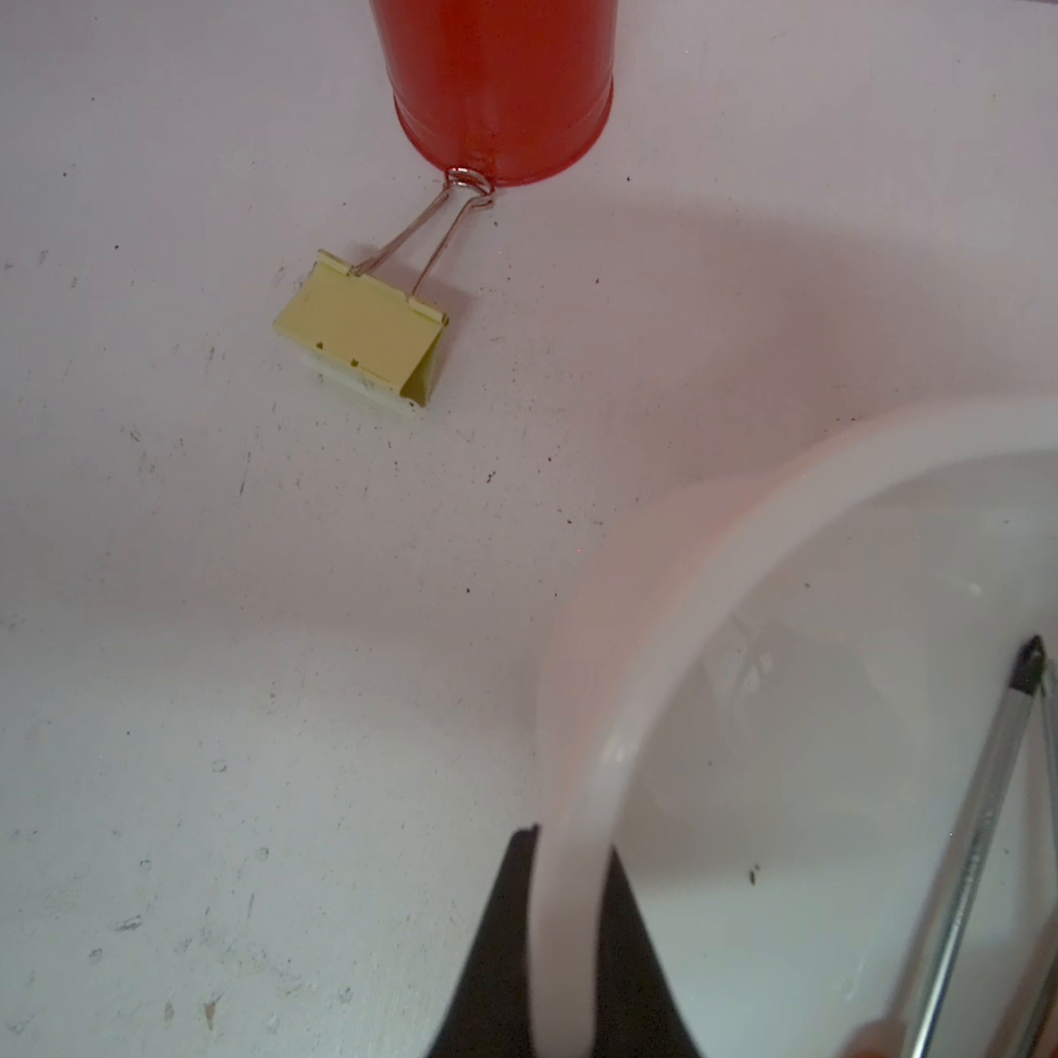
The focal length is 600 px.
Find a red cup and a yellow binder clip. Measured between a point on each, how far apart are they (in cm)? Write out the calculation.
Red cup: at (500, 65), depth ≈ 20.3 cm
Yellow binder clip: at (356, 323), depth ≈ 20.3 cm
Offset in the image plane ≈ 9.5 cm
Depth offset = 20.3 − 20.3 = 0.0 cm
Straight-line distance = √(offset in the image plane² + depth offset²) = √(9.5² + 0.0²) = 9.5 cm
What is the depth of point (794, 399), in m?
0.222
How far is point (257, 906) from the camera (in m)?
0.183
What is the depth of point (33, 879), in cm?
18.5
